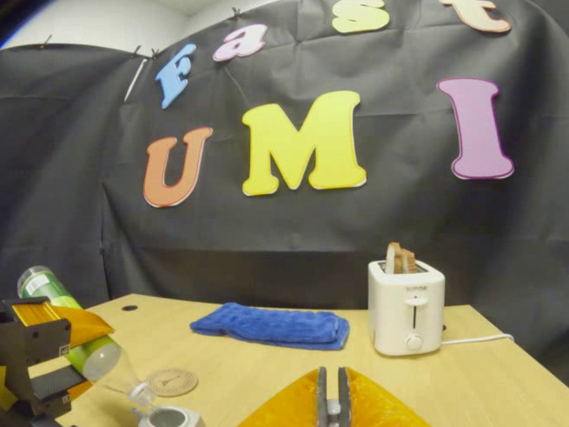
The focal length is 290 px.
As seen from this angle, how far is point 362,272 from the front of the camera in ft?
2.057

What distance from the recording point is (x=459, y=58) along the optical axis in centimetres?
53.3

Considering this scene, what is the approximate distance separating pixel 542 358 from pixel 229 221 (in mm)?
951

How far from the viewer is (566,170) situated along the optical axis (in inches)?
14.94

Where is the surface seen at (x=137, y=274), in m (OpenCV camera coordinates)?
(-0.583, 0.242, 0.963)

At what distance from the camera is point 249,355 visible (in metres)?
0.453

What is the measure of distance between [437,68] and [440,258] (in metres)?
0.568

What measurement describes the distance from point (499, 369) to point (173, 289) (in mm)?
930

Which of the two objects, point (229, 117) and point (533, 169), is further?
point (229, 117)

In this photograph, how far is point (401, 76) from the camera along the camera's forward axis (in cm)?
61.9

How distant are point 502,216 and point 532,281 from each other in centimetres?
18.6

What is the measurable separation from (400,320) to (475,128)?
1.607 ft

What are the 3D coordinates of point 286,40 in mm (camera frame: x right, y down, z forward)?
(-30, -706, 826)

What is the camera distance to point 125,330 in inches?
22.89

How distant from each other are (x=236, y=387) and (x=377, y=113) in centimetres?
71.7

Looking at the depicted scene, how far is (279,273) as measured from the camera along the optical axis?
715mm

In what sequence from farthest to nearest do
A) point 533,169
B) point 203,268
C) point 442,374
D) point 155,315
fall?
point 203,268 → point 155,315 → point 533,169 → point 442,374

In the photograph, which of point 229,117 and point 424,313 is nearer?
point 424,313

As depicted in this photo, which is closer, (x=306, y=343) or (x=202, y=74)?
(x=306, y=343)

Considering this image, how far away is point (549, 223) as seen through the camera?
0.404 metres

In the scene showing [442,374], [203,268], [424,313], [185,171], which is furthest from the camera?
[185,171]

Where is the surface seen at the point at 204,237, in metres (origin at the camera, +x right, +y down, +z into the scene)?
(-0.243, 0.077, 0.819)

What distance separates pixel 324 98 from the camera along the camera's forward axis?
0.710m
